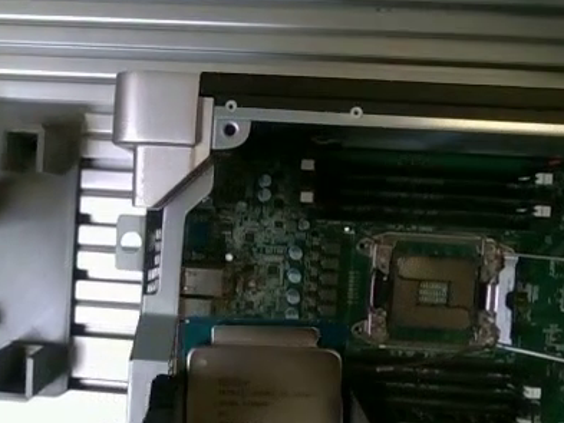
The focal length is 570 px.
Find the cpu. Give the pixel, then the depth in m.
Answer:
[261,416], 0.138 m

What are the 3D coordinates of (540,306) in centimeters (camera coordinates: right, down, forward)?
(16.8, 6.2, 38.4)

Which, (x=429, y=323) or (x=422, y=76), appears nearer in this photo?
(x=429, y=323)

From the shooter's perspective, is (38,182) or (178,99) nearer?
(178,99)

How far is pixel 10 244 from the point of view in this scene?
1.246 feet

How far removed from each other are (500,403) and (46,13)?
0.406 m

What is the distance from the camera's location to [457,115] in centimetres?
23.0

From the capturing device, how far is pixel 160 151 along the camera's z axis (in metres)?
0.228

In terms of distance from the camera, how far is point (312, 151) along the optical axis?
1.213 feet

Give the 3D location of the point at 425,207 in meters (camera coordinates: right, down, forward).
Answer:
(0.093, -0.003, 0.380)

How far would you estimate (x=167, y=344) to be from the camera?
9.03 inches

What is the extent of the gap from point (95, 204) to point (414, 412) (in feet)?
0.839

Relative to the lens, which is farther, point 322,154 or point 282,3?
point 282,3

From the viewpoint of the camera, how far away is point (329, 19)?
1.325 ft

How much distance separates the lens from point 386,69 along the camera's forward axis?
0.406 metres

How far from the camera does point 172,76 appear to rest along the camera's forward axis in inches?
8.86

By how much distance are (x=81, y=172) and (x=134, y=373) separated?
0.207 m

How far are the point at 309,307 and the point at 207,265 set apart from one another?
7.5 cm
